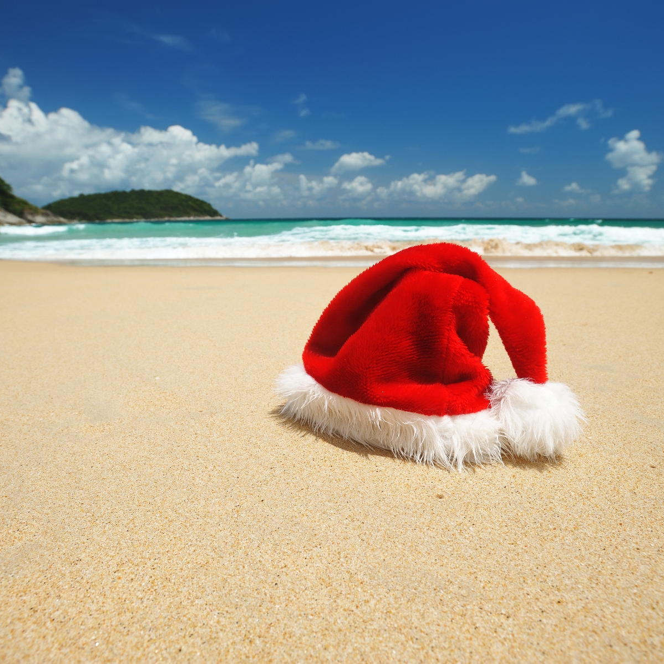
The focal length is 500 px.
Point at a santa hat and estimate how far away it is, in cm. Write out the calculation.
Pixel: (432, 364)
Edge pixels: (310, 339), (576, 399)
Size in the image = √((576 - 310)² + (399 - 339)²) = 273 px
Real size ≈ 33.0 cm
Depth = focal length · real size / size in the image = 500 · 33.0 / 273 = 60.4 cm
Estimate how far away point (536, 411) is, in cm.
55.7
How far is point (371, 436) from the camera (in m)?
0.624
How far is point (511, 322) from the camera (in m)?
0.592
